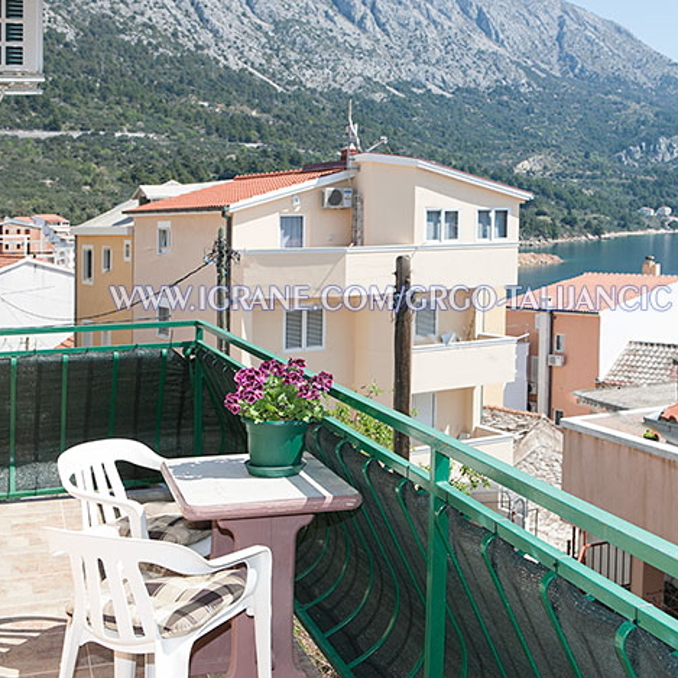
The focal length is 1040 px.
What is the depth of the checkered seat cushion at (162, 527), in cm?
348.0
